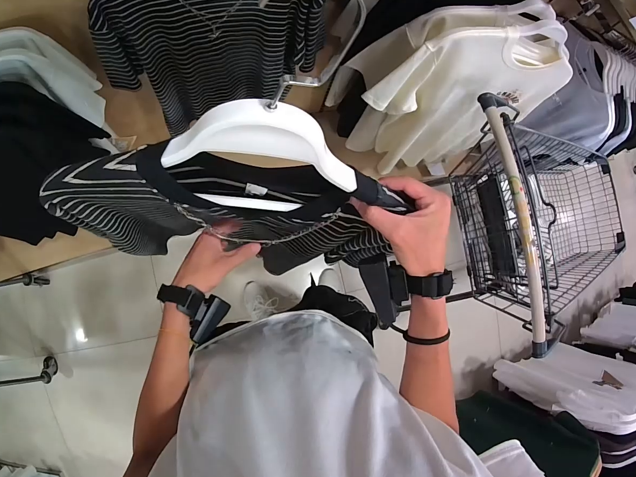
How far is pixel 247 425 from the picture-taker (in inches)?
9.82

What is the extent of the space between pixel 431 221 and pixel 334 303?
1.066 feet

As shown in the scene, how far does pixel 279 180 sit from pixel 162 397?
0.273 m

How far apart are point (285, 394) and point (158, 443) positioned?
0.155m

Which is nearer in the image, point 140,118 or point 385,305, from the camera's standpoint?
point 385,305

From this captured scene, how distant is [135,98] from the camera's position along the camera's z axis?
2.760ft

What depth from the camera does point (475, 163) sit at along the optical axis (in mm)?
895

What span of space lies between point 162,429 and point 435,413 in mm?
313

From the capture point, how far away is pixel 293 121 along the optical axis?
0.681 ft

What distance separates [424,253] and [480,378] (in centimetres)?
157.2

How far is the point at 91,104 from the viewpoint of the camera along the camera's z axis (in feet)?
1.976

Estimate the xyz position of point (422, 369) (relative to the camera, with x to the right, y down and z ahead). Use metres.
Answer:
(0.121, 0.146, 0.341)

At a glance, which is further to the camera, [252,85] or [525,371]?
[525,371]

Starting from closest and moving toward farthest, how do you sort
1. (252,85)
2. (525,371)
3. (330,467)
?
(330,467) → (252,85) → (525,371)

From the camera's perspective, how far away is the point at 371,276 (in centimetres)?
33.1

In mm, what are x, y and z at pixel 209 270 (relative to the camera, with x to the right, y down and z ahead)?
(-136, 40, 398)

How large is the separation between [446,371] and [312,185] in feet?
0.852

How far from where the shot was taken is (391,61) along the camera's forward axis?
63.6 cm

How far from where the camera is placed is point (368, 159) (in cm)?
144.2

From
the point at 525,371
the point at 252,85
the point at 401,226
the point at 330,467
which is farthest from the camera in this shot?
the point at 525,371

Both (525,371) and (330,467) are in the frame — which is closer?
(330,467)

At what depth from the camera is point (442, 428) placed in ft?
0.863

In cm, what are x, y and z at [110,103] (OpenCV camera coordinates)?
(-60.9, -42.2, 79.2)
